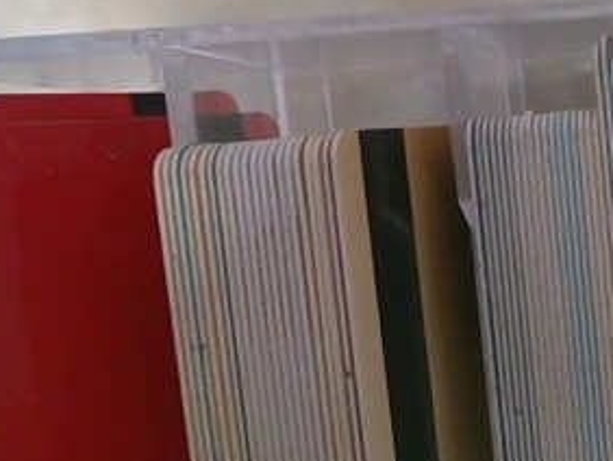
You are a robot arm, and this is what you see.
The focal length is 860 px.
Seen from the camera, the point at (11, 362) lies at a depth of 0.105 metres.
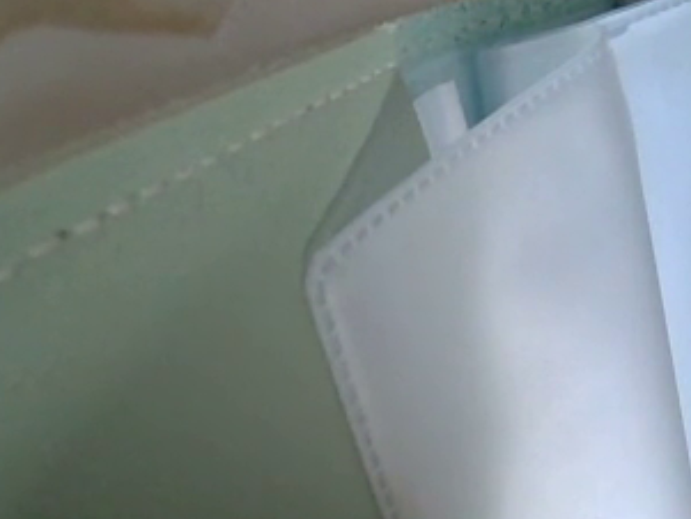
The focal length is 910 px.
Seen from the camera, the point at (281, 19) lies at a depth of 0.087 metres.
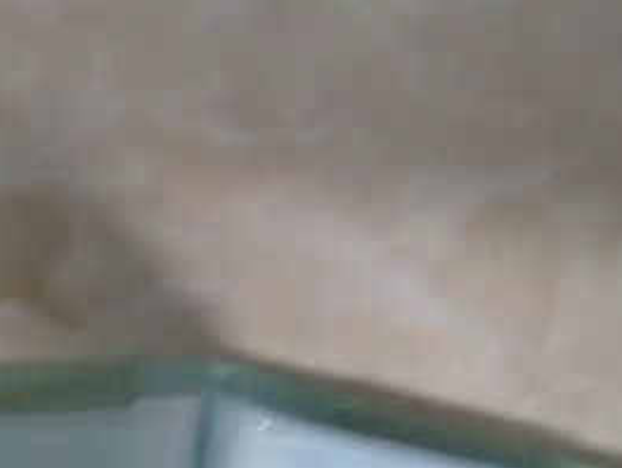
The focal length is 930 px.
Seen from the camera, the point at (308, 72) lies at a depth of 0.173 metres.
